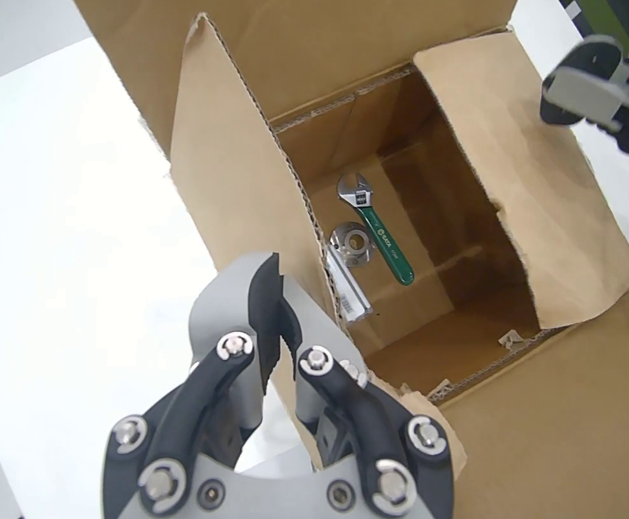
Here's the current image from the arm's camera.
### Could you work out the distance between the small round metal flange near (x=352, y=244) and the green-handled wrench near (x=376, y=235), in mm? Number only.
31

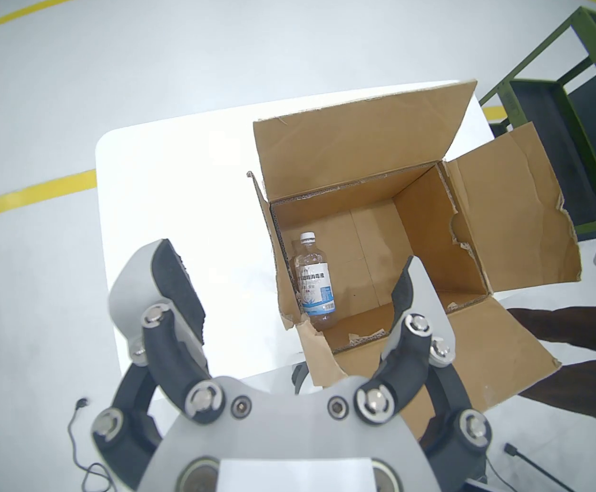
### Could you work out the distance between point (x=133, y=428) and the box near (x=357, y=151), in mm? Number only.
339

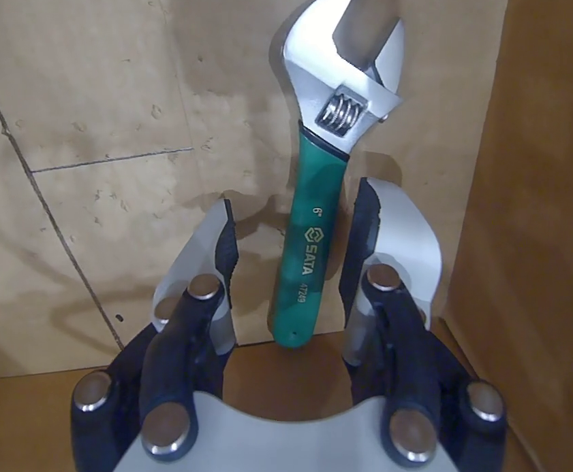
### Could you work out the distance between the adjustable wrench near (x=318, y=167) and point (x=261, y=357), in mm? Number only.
108

